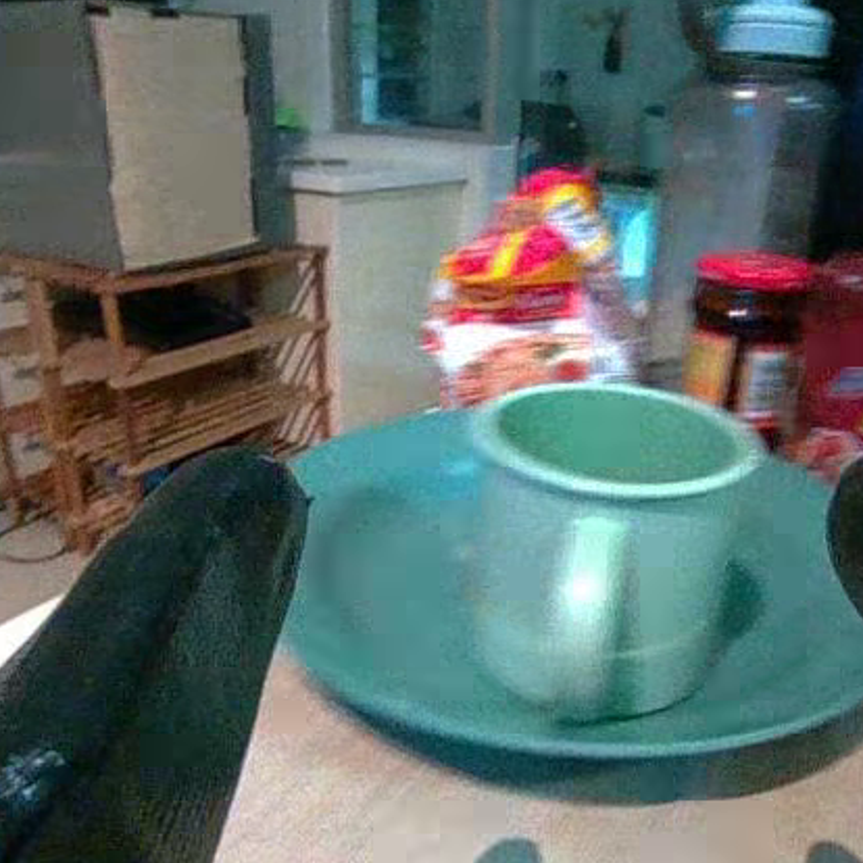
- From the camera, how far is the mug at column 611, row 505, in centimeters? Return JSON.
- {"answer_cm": 20.9}
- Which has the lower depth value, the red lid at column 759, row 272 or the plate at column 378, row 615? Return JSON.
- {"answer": "plate"}
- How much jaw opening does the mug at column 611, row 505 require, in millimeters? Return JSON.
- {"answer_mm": 69}
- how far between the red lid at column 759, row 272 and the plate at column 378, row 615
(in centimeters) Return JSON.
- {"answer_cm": 24.8}
